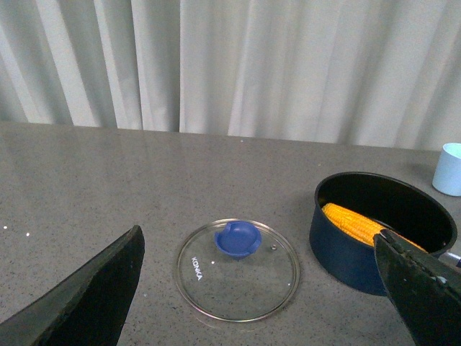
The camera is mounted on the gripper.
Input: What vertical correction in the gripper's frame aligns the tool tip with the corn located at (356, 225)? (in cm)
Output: down: 17.1
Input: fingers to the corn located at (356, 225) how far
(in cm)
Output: 31.5
